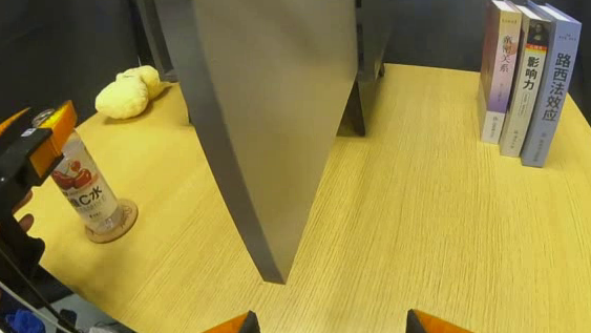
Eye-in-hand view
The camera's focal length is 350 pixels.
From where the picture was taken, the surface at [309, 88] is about 225 mm away.
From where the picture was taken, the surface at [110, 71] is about 969 mm away.
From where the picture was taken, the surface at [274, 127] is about 169 mm away.
